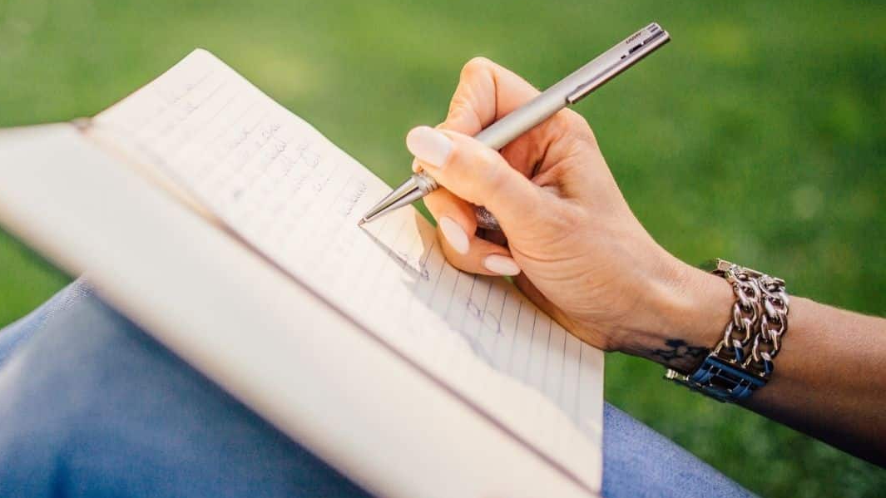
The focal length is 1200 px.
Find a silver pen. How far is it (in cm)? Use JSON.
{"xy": [536, 110], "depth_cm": 43.7}
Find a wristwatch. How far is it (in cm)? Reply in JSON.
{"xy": [742, 337], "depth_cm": 41.7}
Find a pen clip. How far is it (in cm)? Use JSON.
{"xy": [621, 61], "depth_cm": 44.3}
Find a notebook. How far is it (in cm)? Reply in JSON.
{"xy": [308, 298], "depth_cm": 32.9}
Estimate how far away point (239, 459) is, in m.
0.35
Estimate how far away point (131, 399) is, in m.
0.35
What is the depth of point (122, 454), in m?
0.34
